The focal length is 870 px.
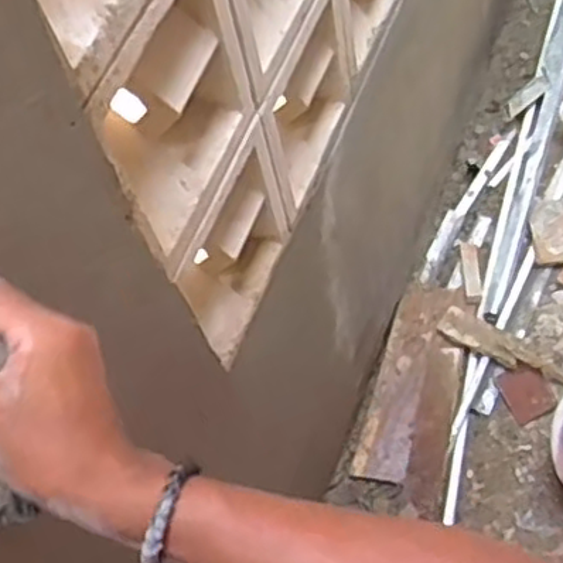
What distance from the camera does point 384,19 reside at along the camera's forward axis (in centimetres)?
107.3

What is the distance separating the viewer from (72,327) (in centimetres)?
43.0

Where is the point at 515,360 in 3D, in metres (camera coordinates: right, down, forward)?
(0.385, 0.128, 1.386)

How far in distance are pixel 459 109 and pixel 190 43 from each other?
104.1cm

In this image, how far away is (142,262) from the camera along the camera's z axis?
2.180 ft

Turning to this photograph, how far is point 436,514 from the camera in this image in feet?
4.221

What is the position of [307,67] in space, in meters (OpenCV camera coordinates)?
(0.030, -0.215, 0.906)

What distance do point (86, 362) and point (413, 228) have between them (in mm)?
1136

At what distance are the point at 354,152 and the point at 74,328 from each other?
693 millimetres

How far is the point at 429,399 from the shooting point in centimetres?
139.9

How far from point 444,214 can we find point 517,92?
28.5 cm

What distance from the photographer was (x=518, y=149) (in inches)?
63.77

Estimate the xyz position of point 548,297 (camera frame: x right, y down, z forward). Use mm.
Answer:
(463, 27, 1464)

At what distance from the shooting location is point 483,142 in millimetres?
1661

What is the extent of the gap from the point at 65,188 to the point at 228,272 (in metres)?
0.340

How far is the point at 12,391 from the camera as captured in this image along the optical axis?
1.338 feet

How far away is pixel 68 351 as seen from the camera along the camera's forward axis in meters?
0.421

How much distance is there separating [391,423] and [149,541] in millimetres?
1032
